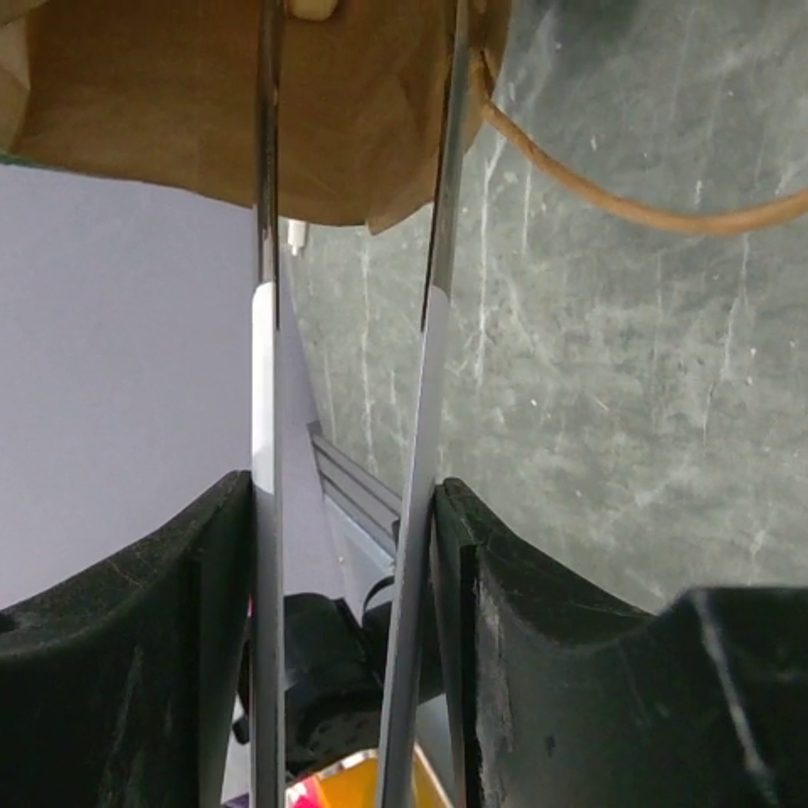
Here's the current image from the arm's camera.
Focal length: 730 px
the paper bag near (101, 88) side-to-side offset from the jaws: 73 millimetres left.
forward reach from the jaw tips to the paper bag: 121 millimetres.
